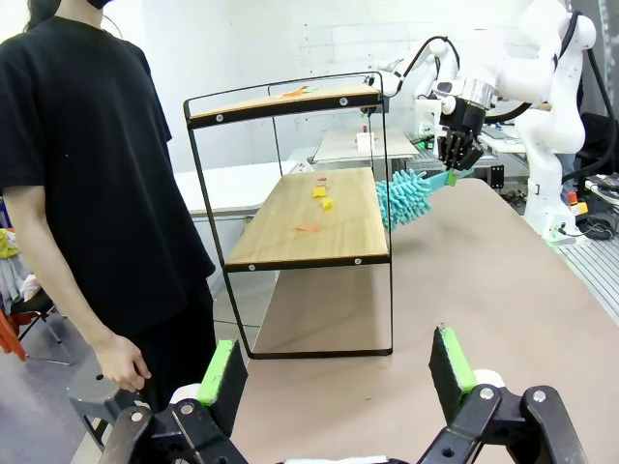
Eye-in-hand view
Question: From where this photo was taken, how far away is the person seen at [98, 214]?
(A) 0.49 meters
(B) 0.27 meters
Answer: (A) 0.49 meters

Question: Tell me the distance from the viewpoint to the black short-sleeved T-shirt seen at [78, 116].
(A) 0.92 meters
(B) 0.43 meters
Answer: (B) 0.43 meters

Question: What's the straight distance from the black short-sleeved T-shirt seen at [78, 116] over to the person seen at [98, 214]?
(A) 0.34 meters
(B) 0.16 meters
Answer: (B) 0.16 meters

Question: How far is the surface at [415, 181] from me, looking through this camera?
(A) 1.07 meters
(B) 0.64 meters
Answer: (B) 0.64 meters

Question: What's the distance to the surface at [59, 289] from the camera position?
(A) 0.67 meters
(B) 0.43 meters
Answer: (B) 0.43 meters

